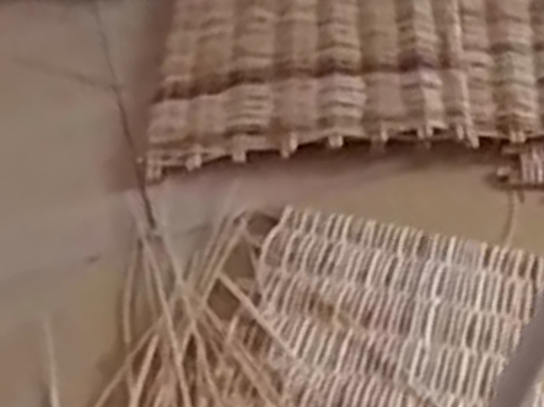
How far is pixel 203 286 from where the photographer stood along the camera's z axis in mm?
1116

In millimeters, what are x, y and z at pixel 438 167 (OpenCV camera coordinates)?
(179, -39, 1174)

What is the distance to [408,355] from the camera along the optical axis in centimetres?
102.3

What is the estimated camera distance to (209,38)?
1.322 metres

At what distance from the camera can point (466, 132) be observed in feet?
3.817

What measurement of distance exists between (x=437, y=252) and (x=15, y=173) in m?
0.503

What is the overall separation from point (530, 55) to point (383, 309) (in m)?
0.363

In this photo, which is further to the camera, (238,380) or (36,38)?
(36,38)

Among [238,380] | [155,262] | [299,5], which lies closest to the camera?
[238,380]

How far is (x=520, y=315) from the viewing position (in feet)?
3.423

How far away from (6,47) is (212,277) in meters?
0.436

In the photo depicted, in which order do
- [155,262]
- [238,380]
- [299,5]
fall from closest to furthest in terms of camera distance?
[238,380] → [155,262] → [299,5]

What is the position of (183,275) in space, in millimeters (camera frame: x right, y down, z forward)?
(-88, 73, 1131)

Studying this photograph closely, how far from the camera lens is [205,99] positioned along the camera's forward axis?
1255 mm

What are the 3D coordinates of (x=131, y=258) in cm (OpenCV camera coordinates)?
(-14.2, 5.6, 114.7)

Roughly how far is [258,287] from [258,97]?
0.233 m

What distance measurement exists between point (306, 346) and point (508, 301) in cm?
19.9

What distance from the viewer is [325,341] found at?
1.046 metres

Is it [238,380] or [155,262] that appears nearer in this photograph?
[238,380]

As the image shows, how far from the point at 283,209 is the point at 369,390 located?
0.236 metres

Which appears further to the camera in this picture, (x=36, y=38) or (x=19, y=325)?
(x=36, y=38)

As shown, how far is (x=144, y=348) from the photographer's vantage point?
1.073 meters

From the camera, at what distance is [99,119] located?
1.274m
